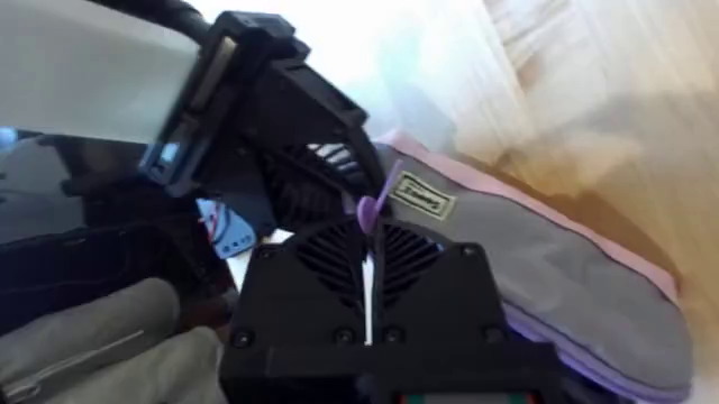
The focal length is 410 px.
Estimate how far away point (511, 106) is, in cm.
28.8
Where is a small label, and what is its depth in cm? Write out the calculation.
Position in the image: (430, 207)
Endpoints: (416, 209), (428, 185)
Span in pixels = √((428 − 416)² + (209 − 185)²) = 27 px
Physical span ≈ 1.7 cm
Depth = focal length × physical span / span in pixels = 410 × 1.7 / 27 = 25.8 cm
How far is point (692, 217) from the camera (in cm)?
24.4
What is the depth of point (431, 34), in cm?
31.0
